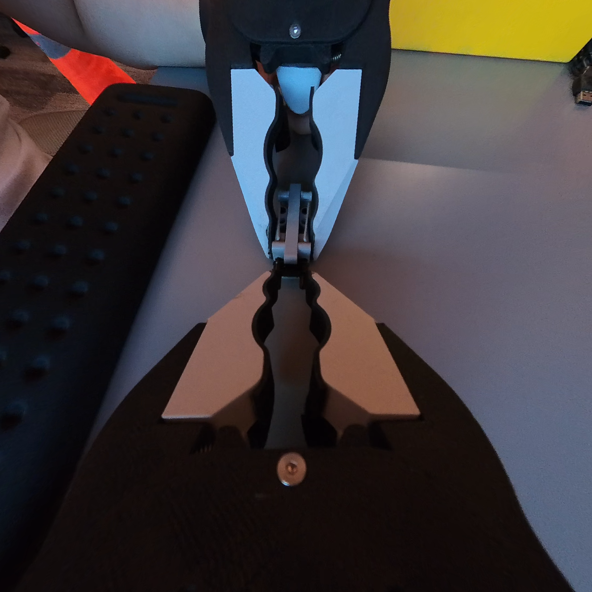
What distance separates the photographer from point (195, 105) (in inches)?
8.13

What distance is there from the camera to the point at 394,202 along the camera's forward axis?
19.2 cm

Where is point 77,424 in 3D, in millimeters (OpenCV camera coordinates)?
(-112, 66, 127)

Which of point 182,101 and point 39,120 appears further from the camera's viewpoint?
point 39,120

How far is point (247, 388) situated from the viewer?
70mm

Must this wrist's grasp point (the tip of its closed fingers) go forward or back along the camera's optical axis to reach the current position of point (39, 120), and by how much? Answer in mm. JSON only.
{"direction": "forward", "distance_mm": 213}

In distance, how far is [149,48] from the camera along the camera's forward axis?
24.0cm

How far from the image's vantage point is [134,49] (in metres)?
0.245

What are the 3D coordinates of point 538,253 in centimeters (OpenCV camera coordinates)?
(17.0, -3.0, 17.4)

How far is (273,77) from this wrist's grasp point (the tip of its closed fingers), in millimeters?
132

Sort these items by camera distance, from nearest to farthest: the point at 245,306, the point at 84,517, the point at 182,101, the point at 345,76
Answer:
the point at 84,517, the point at 245,306, the point at 345,76, the point at 182,101

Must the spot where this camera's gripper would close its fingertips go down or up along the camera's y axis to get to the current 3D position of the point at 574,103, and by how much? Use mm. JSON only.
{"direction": "up", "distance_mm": 169}

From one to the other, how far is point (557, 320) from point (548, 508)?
10.3cm

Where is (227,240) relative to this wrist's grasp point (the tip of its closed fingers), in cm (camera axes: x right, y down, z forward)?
(-4.8, -2.7, 2.6)

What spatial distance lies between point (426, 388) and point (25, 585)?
0.291 ft

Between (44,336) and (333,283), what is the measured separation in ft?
0.542

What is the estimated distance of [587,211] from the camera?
0.188 meters

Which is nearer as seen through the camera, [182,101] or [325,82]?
[325,82]

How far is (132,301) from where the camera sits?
0.155 metres

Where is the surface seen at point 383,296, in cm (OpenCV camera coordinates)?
(5.7, 0.0, 16.3)

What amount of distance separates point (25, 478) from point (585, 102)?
483 mm

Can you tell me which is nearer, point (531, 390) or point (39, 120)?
point (531, 390)

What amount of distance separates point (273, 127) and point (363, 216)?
8.6 cm

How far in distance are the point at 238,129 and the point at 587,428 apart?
0.251 m

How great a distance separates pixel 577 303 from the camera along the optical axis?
6.31 inches

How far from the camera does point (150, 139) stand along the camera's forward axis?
0.622 ft

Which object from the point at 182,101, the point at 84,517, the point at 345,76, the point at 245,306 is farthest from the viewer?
the point at 182,101
